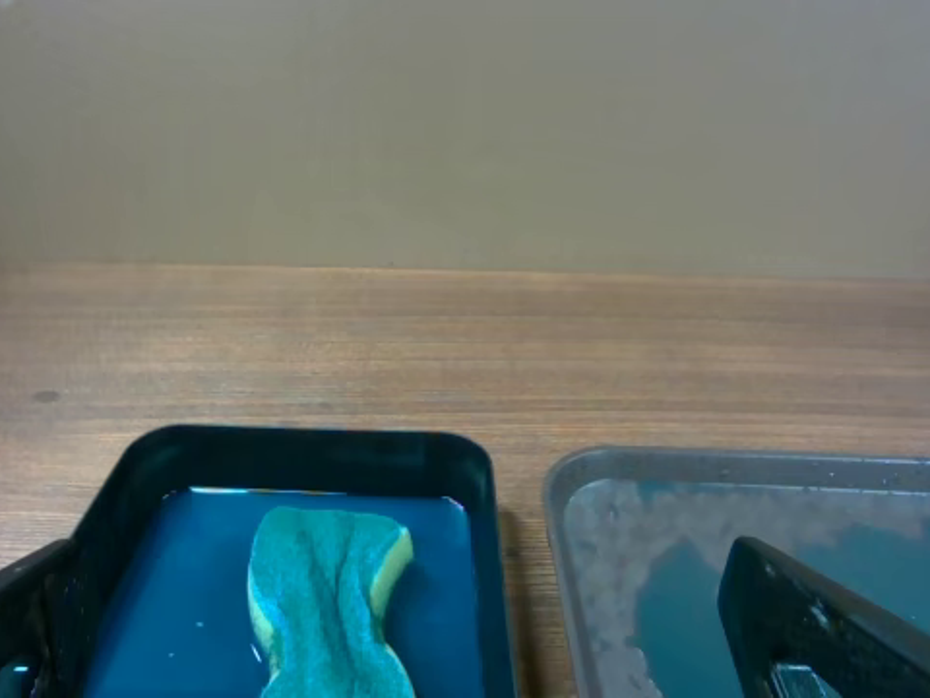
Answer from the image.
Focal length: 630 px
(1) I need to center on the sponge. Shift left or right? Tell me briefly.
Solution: Left, no doubt.
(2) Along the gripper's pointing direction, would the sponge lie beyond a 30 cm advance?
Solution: no
